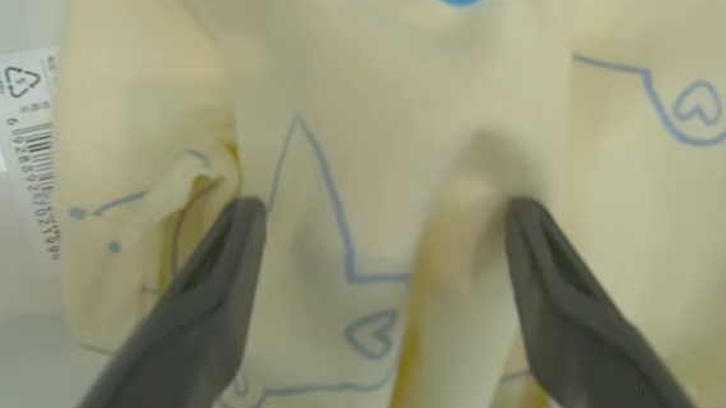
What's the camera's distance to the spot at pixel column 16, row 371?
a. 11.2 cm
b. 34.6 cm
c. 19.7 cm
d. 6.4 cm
c. 19.7 cm

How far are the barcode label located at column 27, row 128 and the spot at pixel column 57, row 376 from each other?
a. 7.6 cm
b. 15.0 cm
a. 7.6 cm

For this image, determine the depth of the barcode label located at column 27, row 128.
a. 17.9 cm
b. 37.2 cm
a. 17.9 cm

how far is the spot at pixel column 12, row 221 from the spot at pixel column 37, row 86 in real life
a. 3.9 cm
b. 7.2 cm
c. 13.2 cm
a. 3.9 cm

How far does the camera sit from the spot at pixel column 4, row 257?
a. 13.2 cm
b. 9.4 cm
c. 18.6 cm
c. 18.6 cm

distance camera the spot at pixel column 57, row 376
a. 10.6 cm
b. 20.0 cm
b. 20.0 cm

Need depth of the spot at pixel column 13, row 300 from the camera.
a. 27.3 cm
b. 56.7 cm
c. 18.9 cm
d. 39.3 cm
c. 18.9 cm

